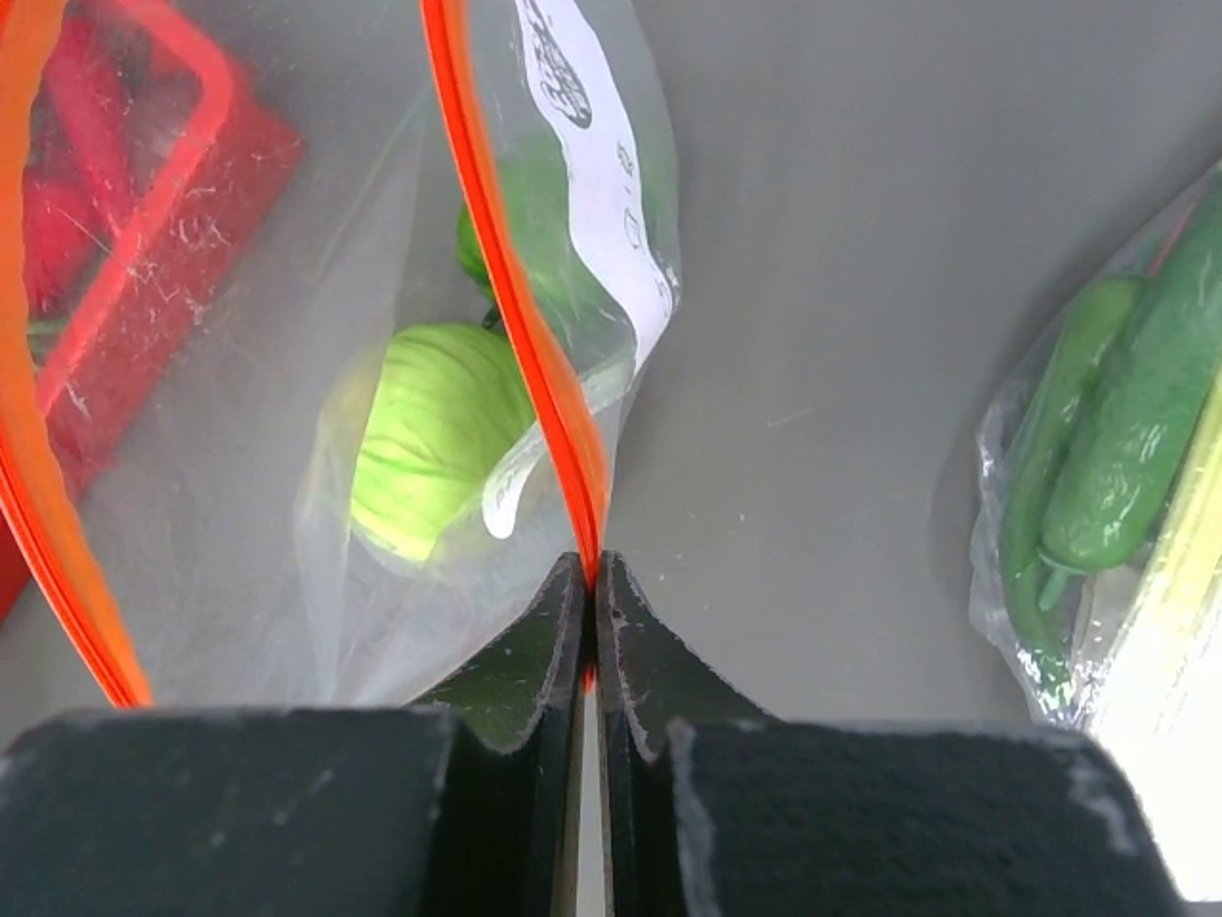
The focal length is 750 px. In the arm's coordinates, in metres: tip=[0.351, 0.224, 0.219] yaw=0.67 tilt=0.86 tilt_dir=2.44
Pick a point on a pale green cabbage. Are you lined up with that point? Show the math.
Pale green cabbage: at (430, 436)
Where the gripper would land if it went straight down: (697, 493)
Error right in the picture ≈ -0.091 m
Error up in the picture ≈ 0.025 m
Picture right, in the arm's axes = (cos(yaw), sin(yaw)) = (cos(0.67), sin(0.67)) = (0.784, 0.621)
Picture up, in the arm's axes = (-sin(yaw), cos(yaw)) = (-0.621, 0.784)
Move = error right * picture right + error up * picture up = -0.091 * (0.784, 0.621) + 0.025 * (-0.621, 0.784) = (-0.087, -0.037) m
Goal = tip + move = (0.351, 0.224) + (-0.087, -0.037) = (0.264, 0.187) m
Distance to move = sqrt((-0.087)^2 + (-0.037)^2) = 0.095 m
Lined up (within 0.02 m)? 0.095 >= 0.02, so no
